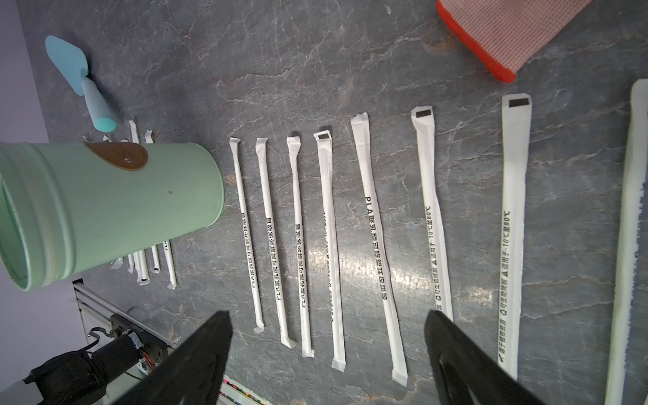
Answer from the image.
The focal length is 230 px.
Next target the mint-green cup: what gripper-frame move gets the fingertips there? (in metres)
left 0.185 m, then up 0.001 m, then forward 0.086 m
